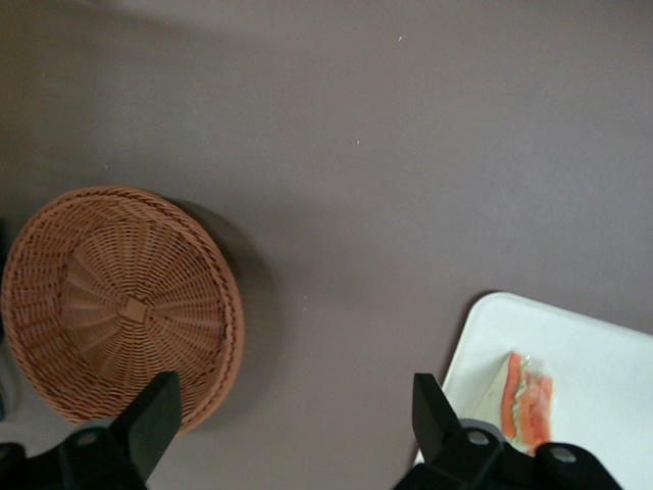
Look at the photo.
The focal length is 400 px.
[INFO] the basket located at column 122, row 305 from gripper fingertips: 38.6 cm
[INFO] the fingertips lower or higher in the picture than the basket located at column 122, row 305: lower
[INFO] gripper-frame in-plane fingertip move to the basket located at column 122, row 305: left 23.3 cm, down 6.4 cm
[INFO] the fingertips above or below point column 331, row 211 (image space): below
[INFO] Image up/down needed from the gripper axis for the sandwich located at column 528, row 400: down
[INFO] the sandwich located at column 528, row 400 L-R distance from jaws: right 20.8 cm
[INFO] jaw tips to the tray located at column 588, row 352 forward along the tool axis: 24.4 cm
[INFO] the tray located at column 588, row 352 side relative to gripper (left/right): right
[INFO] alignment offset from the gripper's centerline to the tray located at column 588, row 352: right 29.2 cm, down 9.9 cm
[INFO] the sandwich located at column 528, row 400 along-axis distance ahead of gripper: 20.1 cm
